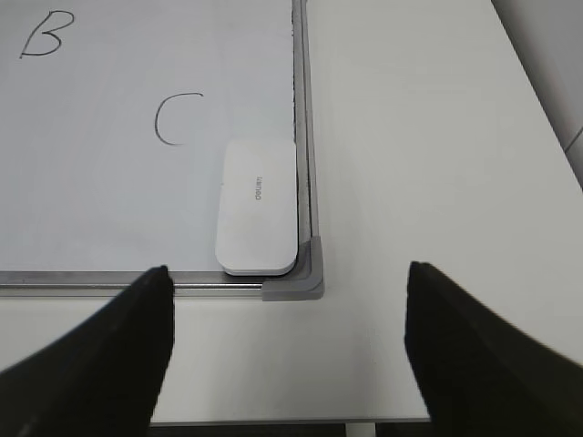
Range to point [250, 257]? In cm, please. Leave out the unit.

33.5

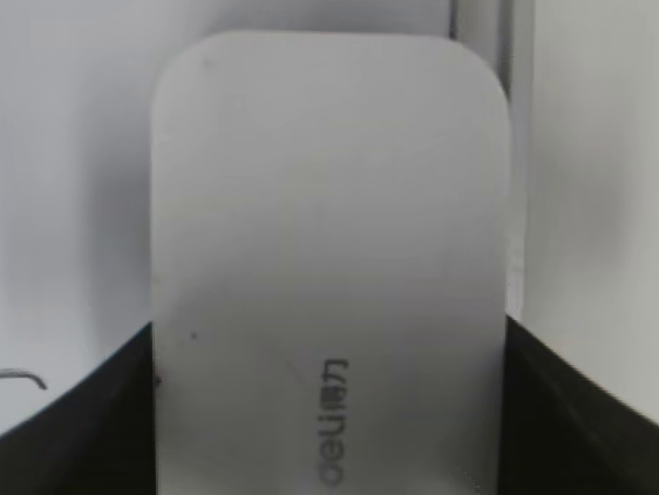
Range to point [481, 392]? In cm, please. Leave out the unit.

9.7

